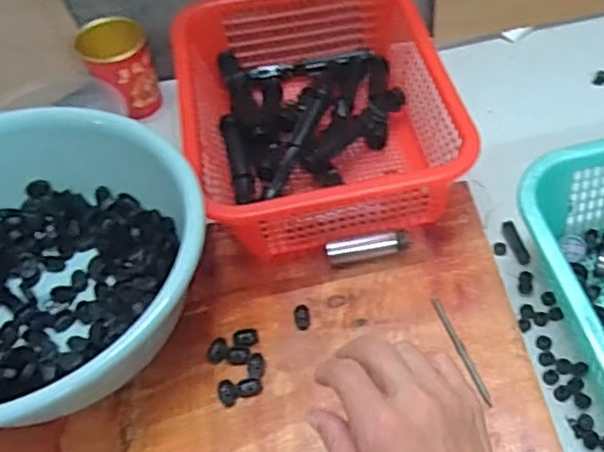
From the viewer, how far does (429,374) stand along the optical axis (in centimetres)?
34.5

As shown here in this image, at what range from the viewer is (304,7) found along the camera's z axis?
75.7 cm

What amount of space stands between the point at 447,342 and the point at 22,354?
352mm

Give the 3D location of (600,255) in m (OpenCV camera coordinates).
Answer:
(0.277, 0.026, 0.532)

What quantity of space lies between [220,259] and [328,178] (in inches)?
5.19

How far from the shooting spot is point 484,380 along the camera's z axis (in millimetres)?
480

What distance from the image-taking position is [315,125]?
2.233 feet

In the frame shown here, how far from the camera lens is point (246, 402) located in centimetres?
50.4

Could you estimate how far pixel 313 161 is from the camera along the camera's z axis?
24.41 inches

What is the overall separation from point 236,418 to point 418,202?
0.247 metres

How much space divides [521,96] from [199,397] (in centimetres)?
48.7

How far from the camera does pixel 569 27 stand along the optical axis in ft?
2.584

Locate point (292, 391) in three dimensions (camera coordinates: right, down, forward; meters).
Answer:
(-0.006, 0.139, 0.504)

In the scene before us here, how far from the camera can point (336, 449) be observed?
1.129 ft

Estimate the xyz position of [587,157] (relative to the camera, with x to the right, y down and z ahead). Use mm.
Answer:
(247, -59, 509)

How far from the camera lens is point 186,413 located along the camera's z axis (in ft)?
1.661

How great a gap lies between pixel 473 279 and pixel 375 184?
0.123 m
